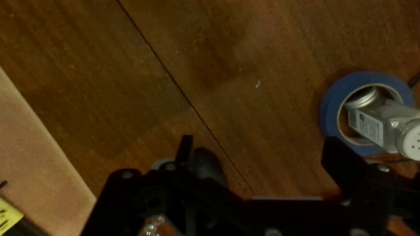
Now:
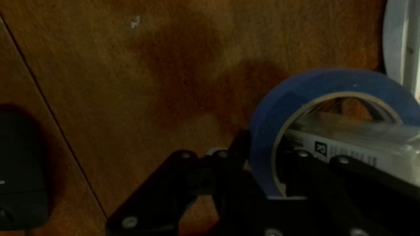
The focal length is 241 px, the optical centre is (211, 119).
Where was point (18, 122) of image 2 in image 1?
[207, 155]
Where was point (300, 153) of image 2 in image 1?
on the gripper
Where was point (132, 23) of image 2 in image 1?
[256, 85]
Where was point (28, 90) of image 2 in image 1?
[207, 137]
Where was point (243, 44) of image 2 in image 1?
[326, 76]
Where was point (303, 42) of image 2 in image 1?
[369, 61]
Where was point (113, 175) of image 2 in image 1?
[258, 173]
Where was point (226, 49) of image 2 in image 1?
[316, 82]
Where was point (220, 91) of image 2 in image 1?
[316, 108]
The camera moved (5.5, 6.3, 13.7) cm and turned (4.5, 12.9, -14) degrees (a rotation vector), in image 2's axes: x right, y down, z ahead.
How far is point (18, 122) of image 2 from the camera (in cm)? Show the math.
Match in image 1: (207, 155)
Lens distortion: small
Without the rotation = (207, 155) rotated by (-4.5, -12.9, 14) degrees = (140, 167)
Shift in x = 140 - 18 = 122 px
Pixels from centre = 140 - 211 = -71 px
Depth = (focal length * move right - pixels from centre * move ahead) / shift = (241 * 5.5 - (-71) * 13.7) / 122 = (1325.5 - (-972.7)) / 122 = 2298.2 / 122 = 18.8 cm
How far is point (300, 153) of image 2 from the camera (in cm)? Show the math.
Match in image 1: it moves with the camera, so can't triangulate
Estimated depth ~ 12.9 cm
